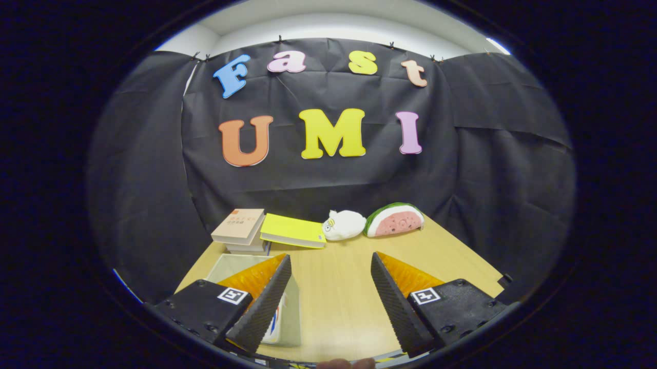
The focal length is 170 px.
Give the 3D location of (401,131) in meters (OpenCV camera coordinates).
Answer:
(0.403, -0.388, 0.870)

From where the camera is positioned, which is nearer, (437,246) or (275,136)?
(437,246)

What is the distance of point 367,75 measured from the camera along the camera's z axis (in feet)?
2.48

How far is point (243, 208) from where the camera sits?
2.820 ft

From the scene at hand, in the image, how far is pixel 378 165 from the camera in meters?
0.90

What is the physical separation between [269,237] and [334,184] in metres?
0.48

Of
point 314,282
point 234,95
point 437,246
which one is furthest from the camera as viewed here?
point 234,95

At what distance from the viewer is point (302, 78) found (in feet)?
2.37

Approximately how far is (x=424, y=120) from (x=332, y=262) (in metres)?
1.05

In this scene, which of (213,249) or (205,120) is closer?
(213,249)

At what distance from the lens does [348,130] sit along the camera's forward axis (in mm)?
838

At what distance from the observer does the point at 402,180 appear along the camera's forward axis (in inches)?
37.24

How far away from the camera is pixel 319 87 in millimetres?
753

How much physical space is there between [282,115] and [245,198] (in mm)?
570

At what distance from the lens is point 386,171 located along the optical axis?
91.8cm

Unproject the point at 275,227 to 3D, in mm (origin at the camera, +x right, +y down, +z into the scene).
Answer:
(-223, 174, 600)

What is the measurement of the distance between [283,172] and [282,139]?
0.20m
